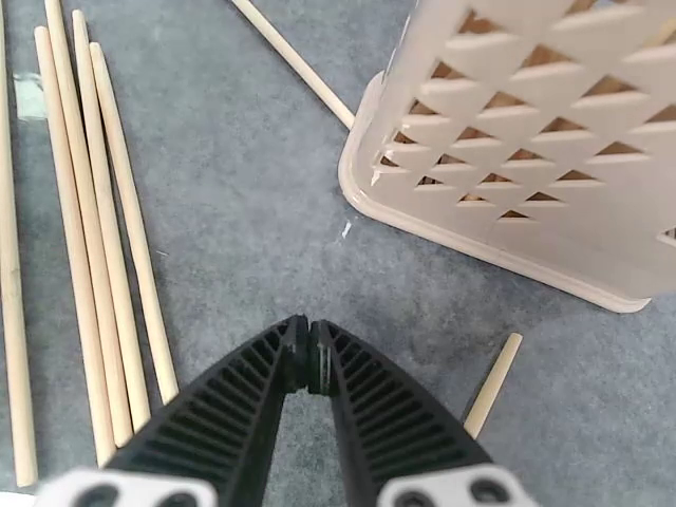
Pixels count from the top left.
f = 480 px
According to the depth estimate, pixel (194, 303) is 18 centimetres from the camera.
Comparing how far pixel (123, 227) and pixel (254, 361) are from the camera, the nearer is pixel (254, 361).
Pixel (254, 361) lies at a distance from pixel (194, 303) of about 7 centimetres.
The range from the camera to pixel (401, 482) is 7 centimetres.
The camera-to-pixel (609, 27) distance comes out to 9 centimetres.
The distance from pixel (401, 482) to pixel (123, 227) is 14 centimetres.
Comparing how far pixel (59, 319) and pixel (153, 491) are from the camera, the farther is pixel (59, 319).
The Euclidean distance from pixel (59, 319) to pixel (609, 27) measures 18 centimetres.
